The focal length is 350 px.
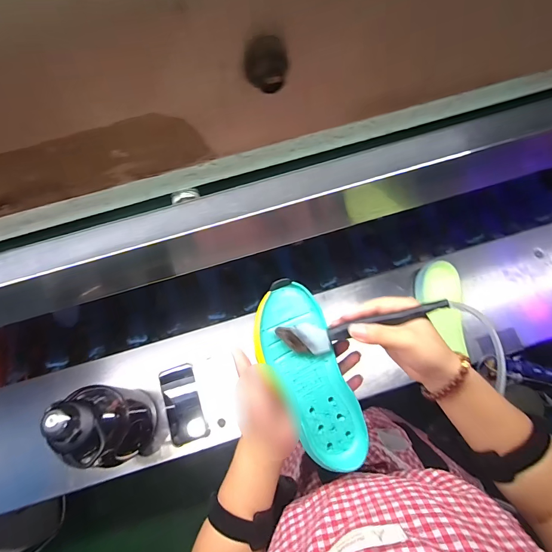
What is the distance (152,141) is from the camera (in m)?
0.119

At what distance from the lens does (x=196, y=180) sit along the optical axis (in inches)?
15.87

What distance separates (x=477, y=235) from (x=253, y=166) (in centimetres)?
68.4

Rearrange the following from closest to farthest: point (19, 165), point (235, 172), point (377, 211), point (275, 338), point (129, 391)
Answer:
1. point (19, 165)
2. point (275, 338)
3. point (235, 172)
4. point (129, 391)
5. point (377, 211)

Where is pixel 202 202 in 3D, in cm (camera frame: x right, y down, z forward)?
(-8.1, -8.1, 38.0)

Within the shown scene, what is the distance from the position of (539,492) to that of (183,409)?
1.924 feet

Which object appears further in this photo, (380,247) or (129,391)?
(380,247)

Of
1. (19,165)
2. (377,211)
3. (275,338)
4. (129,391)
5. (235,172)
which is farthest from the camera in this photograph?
(377,211)

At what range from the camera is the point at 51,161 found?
0.113 m

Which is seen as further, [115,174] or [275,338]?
[275,338]

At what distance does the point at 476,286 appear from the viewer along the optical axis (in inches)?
30.80

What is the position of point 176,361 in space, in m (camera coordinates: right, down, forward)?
(-0.215, 0.184, 0.747)

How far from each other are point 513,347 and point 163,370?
73.8 cm

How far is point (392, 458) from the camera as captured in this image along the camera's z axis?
487 mm

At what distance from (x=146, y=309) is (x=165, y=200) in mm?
512

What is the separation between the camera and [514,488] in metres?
0.345

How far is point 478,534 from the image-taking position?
0.258 meters

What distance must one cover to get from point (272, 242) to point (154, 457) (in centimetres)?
54.9

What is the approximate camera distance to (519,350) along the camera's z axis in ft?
2.352

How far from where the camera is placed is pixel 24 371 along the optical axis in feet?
2.842

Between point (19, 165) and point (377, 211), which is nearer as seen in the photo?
point (19, 165)

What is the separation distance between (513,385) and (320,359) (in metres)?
0.597

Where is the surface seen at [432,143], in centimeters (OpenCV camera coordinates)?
(18.0, -15.2, 39.5)
